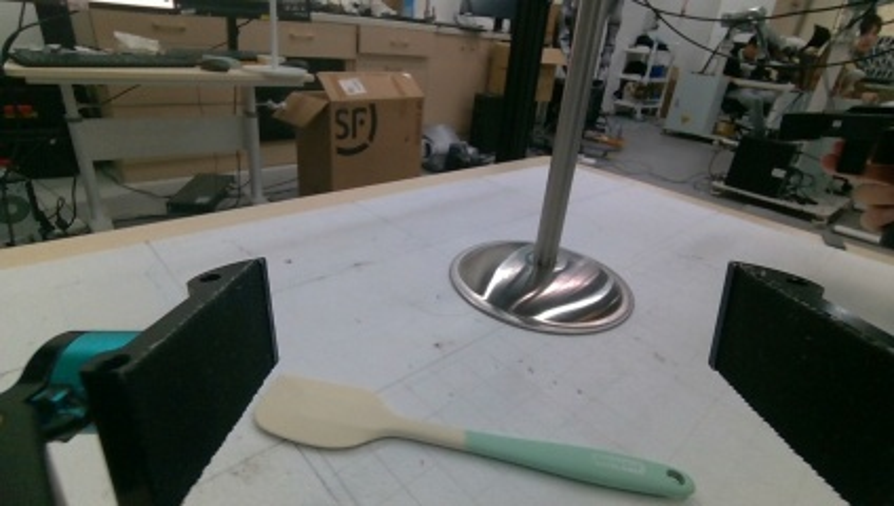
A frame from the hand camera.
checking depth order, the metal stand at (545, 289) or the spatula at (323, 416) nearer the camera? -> The spatula, I think.
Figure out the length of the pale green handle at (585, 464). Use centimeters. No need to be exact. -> I'd put the pale green handle at (585, 464) at 11 centimeters.
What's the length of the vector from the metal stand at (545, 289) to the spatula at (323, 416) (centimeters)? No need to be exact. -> Close to 19 centimeters.
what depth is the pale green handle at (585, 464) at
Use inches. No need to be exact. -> About 9 inches from the camera.
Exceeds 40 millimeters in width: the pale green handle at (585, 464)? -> No
